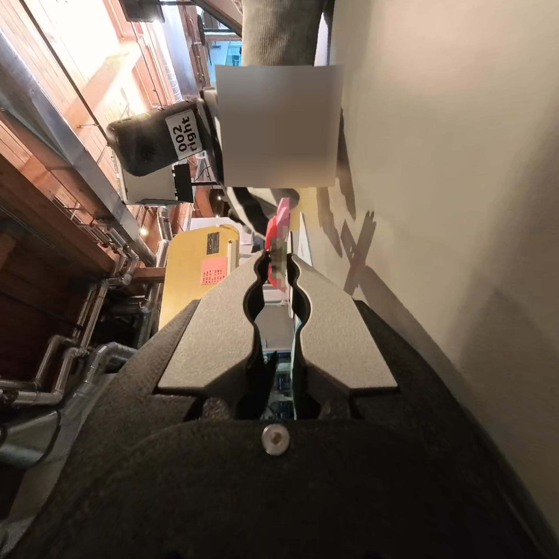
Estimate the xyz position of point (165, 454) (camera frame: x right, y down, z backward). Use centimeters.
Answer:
(-2.3, 3.5, -4.7)

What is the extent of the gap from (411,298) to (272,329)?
4.593 meters

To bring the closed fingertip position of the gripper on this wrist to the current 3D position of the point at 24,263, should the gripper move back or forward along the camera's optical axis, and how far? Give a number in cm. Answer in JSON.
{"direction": "forward", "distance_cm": 240.8}

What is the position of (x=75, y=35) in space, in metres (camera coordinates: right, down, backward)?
(-2.967, -3.553, -3.417)

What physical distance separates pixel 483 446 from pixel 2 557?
3.372m

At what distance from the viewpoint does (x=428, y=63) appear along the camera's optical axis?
81 millimetres

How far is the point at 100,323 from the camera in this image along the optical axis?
3.323 metres

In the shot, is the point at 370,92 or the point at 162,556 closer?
the point at 162,556

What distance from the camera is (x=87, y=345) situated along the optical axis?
2.638 metres

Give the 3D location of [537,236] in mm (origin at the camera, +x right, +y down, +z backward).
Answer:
(54, -9, -49)

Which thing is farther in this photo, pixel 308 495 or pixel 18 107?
pixel 18 107

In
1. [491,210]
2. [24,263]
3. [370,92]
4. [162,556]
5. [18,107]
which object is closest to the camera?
[162,556]

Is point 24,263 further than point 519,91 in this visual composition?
Yes

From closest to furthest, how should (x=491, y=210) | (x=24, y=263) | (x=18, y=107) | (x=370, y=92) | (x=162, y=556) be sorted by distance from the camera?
1. (x=162, y=556)
2. (x=491, y=210)
3. (x=370, y=92)
4. (x=18, y=107)
5. (x=24, y=263)

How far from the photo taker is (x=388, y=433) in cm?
5.1

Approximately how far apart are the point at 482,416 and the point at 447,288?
36 mm

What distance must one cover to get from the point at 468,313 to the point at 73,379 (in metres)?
3.596

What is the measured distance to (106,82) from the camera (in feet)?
11.870

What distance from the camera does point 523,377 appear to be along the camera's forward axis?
0.052 metres

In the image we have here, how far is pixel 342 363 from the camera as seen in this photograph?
7.1 cm

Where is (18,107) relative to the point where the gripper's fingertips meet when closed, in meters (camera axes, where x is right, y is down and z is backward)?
(-2.009, -1.307, -1.651)

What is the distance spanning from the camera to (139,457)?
0.047 metres

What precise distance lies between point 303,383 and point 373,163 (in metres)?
0.115

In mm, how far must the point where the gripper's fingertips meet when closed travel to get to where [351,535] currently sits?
128

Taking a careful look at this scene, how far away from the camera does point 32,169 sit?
257.7cm

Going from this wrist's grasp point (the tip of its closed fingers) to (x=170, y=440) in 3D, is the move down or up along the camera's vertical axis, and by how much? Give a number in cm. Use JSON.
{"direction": "down", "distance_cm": 4.9}

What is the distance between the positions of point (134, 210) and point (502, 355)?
509.3 cm
